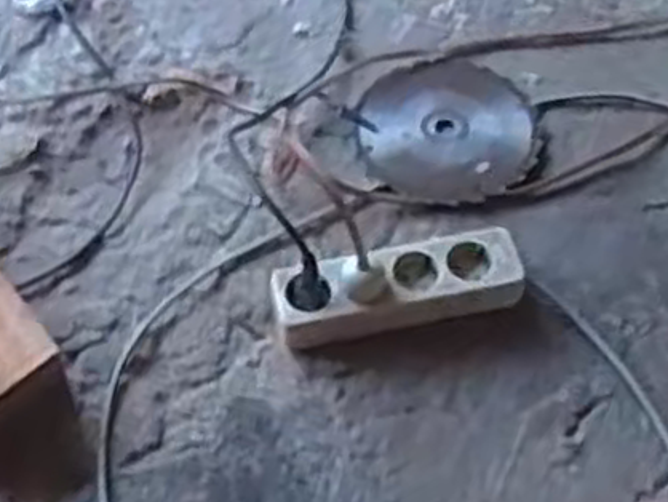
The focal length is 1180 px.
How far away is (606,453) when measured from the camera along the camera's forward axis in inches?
36.48

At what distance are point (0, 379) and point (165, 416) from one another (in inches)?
5.30

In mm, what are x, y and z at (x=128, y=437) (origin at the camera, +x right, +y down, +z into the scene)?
(-161, 146, 911)

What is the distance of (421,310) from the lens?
3.182ft

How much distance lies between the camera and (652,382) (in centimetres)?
96.2

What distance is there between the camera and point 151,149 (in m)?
1.083

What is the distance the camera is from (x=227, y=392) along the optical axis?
0.939m

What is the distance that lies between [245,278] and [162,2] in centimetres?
32.7

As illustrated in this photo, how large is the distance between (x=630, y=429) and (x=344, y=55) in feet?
1.417

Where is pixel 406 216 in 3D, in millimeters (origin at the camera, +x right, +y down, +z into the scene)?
(62, -29, 1025)

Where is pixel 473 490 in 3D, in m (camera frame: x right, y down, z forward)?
(0.106, 0.182, 0.900)

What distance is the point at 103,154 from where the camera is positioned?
107.4cm

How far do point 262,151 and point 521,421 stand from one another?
33.3 centimetres

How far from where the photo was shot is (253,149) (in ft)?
3.483

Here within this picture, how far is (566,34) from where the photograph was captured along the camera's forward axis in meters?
1.146

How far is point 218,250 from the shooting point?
100.5cm

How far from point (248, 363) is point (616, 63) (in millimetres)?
464
